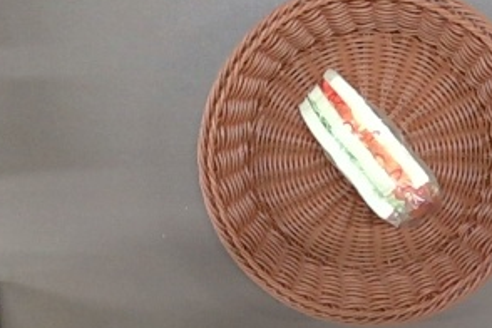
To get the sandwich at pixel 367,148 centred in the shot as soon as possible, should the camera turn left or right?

right

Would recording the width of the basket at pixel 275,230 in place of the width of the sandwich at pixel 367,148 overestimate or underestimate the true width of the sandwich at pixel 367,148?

overestimate

